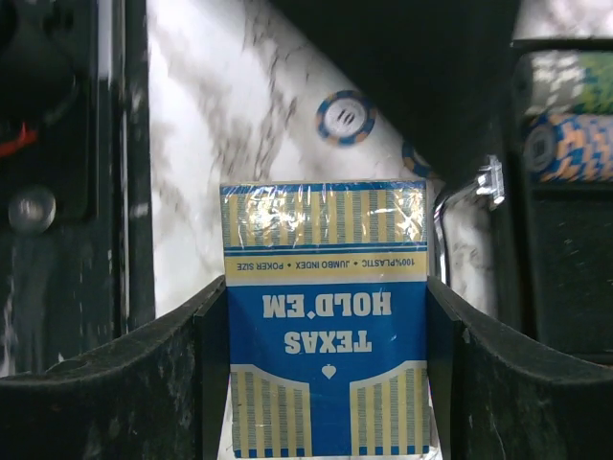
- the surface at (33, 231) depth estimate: 29 centimeters
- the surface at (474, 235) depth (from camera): 26 centimeters
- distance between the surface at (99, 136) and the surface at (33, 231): 8 centimeters
